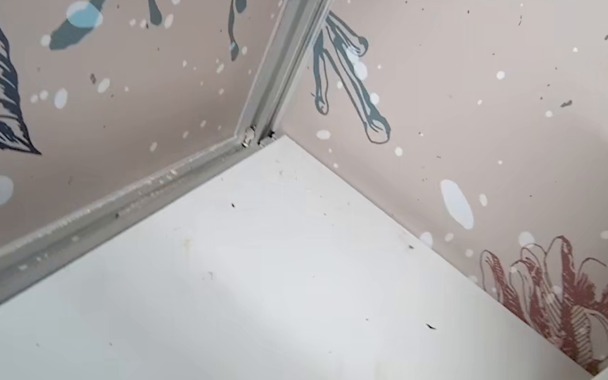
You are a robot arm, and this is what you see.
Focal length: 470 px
Operator: Give me the direct distance from the surface at <237, 71> to the surface at <208, 26>. Reply in plain English.
Robot: Approximately 9.8cm.
Operator: What's the length of the vector from the surface at <300, 248> to the surface at <508, 288>? Reply in plain English.
Robot: Straight line: 29.3cm.
Operator: Depth-wise, the surface at <208, 26> or the surface at <508, 288>: which comes first? Reply in plain English.
Robot: The surface at <208, 26> is in front.
Operator: What's the depth of the surface at <570, 229> in this frame? Reply in plain English.
Robot: About 53.5cm from the camera.
